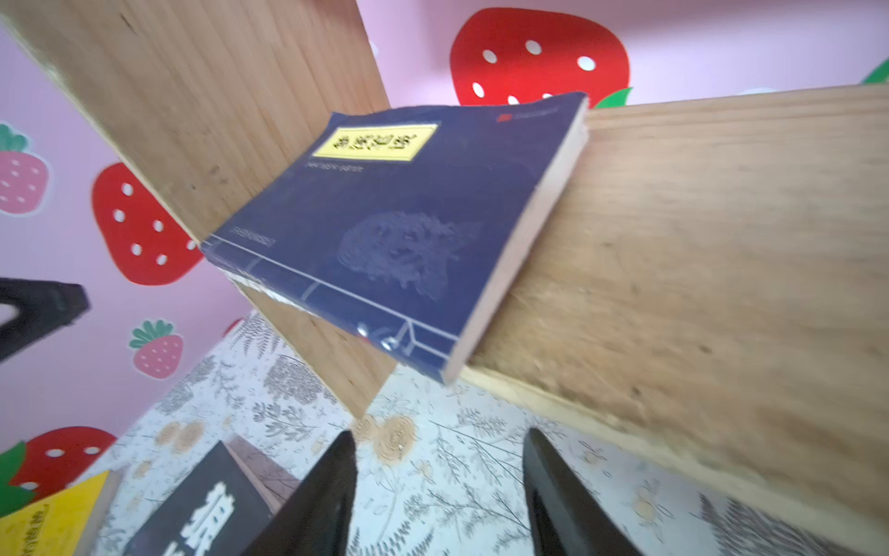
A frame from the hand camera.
Question: Give me the depth of the yellow label seen at (393, 142).
Options: 7.2 inches | 3.6 inches
Answer: 7.2 inches

Question: So if I just push forward from here, do I pass within 2 inches of the yellow label seen at (393, 142)?
Options: Yes | No
Answer: No

Question: How far left or right should I steer the arm to line up with the central navy book seen at (387, 236)?
Options: 0.8 inches right | 0.8 inches left
Answer: 0.8 inches left

Question: How far is the central navy book seen at (387, 236) from the tool's pointing line, up or down, in the wrist camera image?
Options: 1.6 inches up | 1.6 inches down
Answer: 1.6 inches up

